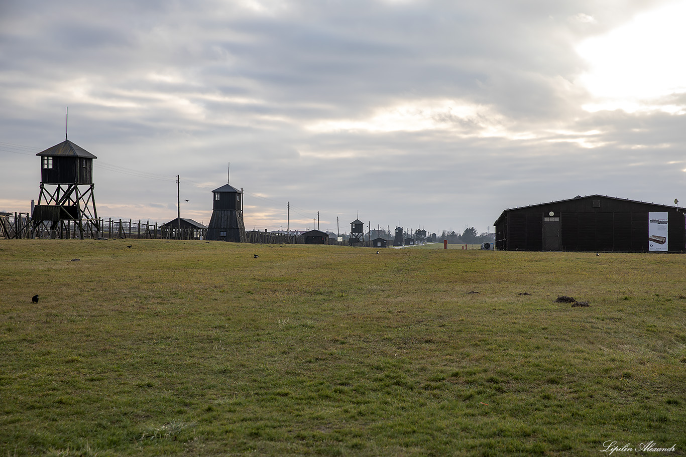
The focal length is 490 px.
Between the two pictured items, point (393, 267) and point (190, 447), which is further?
point (393, 267)

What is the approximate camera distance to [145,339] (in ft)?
46.0

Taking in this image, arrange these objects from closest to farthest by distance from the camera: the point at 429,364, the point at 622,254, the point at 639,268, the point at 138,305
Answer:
the point at 429,364 → the point at 138,305 → the point at 639,268 → the point at 622,254

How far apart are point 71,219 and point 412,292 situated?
1838 inches

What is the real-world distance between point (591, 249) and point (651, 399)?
55.0 m

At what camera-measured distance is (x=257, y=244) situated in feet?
255

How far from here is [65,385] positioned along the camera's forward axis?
1012cm

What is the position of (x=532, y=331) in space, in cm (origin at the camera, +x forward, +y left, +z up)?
(1470, -565, -307)

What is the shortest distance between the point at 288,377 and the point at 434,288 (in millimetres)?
14933

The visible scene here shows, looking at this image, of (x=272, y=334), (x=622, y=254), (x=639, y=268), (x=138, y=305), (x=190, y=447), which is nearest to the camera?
(x=190, y=447)

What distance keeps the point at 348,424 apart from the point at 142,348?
7124 mm

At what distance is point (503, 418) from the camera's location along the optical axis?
338 inches

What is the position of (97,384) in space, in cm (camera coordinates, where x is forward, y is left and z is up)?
(1025, 511, -324)

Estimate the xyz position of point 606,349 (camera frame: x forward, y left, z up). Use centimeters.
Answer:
(1291, -690, -317)

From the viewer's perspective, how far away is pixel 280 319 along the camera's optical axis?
17.0 metres

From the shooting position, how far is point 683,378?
411 inches

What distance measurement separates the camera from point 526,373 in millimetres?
10844

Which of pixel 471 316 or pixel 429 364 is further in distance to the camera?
pixel 471 316

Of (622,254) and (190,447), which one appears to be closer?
(190,447)

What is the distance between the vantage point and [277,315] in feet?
57.9

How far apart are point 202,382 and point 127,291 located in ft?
42.3

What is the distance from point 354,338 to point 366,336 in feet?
1.39

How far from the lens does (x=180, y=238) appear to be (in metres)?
77.9
